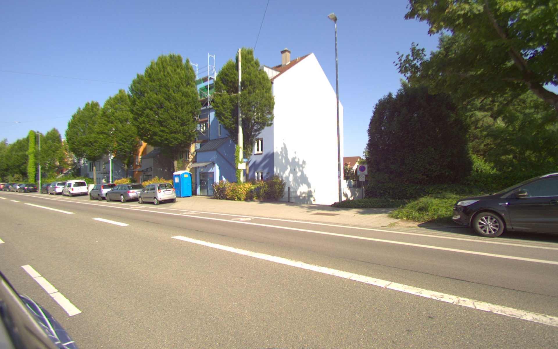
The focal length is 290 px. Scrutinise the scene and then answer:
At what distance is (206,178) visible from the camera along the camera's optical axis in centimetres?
2655

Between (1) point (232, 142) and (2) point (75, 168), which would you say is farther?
(2) point (75, 168)

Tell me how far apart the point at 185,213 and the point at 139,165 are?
28685 millimetres

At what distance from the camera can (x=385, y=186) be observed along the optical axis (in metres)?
15.8

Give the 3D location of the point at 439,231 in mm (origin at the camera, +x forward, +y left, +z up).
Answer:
(8738, -4957, -1712)

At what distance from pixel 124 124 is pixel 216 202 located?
2005cm

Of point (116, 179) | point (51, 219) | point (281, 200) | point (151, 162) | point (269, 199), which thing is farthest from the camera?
point (116, 179)

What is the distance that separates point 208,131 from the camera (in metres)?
29.4

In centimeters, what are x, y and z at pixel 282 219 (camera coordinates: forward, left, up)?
(1246, -34, -190)

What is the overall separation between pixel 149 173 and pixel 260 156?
15.0m

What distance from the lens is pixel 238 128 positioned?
22731 millimetres

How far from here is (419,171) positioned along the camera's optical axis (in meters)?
14.8

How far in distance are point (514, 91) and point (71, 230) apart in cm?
1687

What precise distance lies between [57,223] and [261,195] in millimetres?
12941

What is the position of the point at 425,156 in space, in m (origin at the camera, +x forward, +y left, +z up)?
(14.26, -7.43, 0.83)

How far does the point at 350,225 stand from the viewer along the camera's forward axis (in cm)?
1031

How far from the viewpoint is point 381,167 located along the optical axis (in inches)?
616

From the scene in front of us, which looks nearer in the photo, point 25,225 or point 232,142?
point 25,225

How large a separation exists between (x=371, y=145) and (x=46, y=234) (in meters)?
14.3

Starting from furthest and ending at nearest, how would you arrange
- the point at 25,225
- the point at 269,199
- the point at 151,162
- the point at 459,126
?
the point at 151,162
the point at 269,199
the point at 459,126
the point at 25,225

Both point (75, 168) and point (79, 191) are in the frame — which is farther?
point (75, 168)

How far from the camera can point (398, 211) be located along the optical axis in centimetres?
1168

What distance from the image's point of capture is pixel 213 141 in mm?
26980
